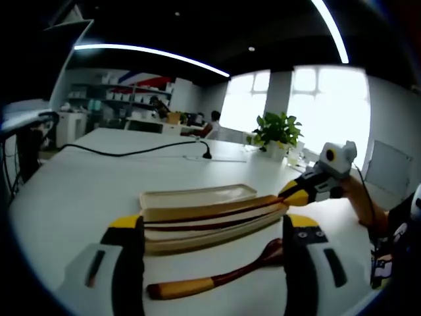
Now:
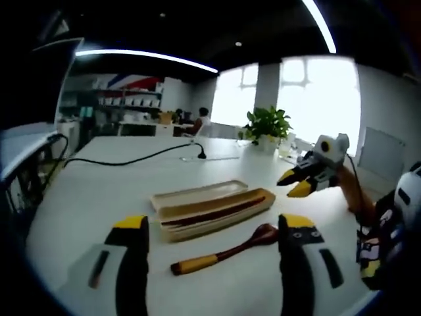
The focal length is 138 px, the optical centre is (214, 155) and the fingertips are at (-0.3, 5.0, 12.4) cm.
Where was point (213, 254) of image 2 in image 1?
[208, 278]
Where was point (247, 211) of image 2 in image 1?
[256, 222]
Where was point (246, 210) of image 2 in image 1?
[254, 221]
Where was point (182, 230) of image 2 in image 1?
[172, 239]
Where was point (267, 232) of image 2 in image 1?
[277, 248]
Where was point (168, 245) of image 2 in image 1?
[152, 257]
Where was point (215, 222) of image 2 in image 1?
[215, 233]
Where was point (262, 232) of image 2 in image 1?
[273, 250]
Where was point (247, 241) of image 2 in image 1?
[254, 261]
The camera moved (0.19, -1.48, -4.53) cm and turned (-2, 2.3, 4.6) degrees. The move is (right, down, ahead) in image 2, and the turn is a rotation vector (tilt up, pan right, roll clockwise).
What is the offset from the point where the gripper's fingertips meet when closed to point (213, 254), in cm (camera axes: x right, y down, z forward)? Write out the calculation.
In image 1: (208, 278)
Lens distortion: too large to triangulate
Depth by eye ≈ 13.6 cm
Right of the camera ≈ -0.2 cm
Down from the camera ≈ 12.0 cm
From the fingertips = (right, down, depth) - fingertips = (-0.2, 12.0, 13.6) - (-0.3, 5.0, 12.4) = (0.1, 7.0, 1.2) cm
Between the fingers? no
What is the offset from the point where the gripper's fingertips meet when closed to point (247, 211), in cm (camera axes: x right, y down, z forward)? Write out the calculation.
In image 1: (256, 222)
Lens distortion: too large to triangulate
Depth by eye ≈ 22.1 cm
Right of the camera ≈ 5.7 cm
Down from the camera ≈ 9.7 cm
From the fingertips = (right, down, depth) - fingertips = (5.7, 9.7, 22.1) - (-0.3, 5.0, 12.4) = (6.0, 4.7, 9.7) cm
Between the fingers? no
